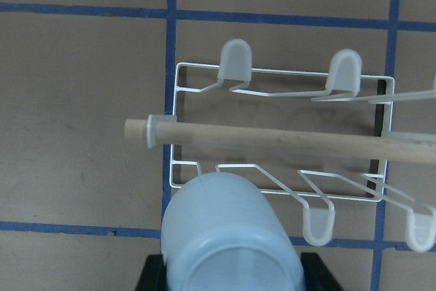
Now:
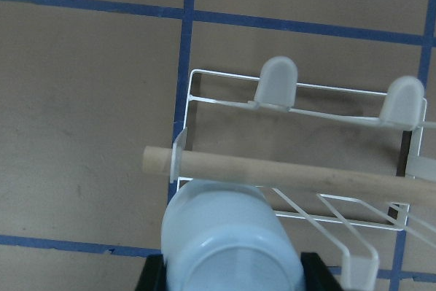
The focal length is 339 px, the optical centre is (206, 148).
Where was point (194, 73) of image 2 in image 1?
[179, 66]
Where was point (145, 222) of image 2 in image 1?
[143, 205]
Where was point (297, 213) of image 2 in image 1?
[282, 189]
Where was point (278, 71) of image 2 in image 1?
[234, 51]
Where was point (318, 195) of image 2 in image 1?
[299, 172]
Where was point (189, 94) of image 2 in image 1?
[176, 85]
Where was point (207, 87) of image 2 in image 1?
[192, 79]
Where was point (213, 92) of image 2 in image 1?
[198, 83]
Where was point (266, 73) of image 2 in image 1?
[225, 54]
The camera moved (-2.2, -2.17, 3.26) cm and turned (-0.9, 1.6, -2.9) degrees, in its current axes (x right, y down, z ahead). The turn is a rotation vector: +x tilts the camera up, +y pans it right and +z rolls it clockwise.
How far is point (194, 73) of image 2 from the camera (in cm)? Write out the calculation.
Match in image 1: (179, 66)
Lens distortion: small
Without the rotation = (179, 66) rotated by (0.9, -1.6, 2.9) degrees = (174, 59)
Parallax in x = 174 − 194 = -20 px
Pixels from centre = 174 − 206 = -32 px
Depth = (focal length × move right − pixels from centre × move ahead) / parallax = (339 × (-2.2) − (-32) × 3.26) / (-20) = (-745.8 − (-104.32)) / (-20) = -641.48 / (-20) = 32.1 cm
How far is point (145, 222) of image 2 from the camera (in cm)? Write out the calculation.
Match in image 1: (143, 205)
Lens distortion: small
Without the rotation = (143, 205) rotated by (0.9, -1.6, 2.9) degrees = (131, 196)
Parallax in y = 196 − 222 = -26 px
Pixels from centre = 196 − 148 = 48 px
Depth = (focal length × move down − pixels from centre × move ahead) / parallax = (339 × (-2.17) − 48 × 3.26) / (-26) = (-735.63 − 156.48) / (-26) = -892.11 / (-26) = 34.3 cm
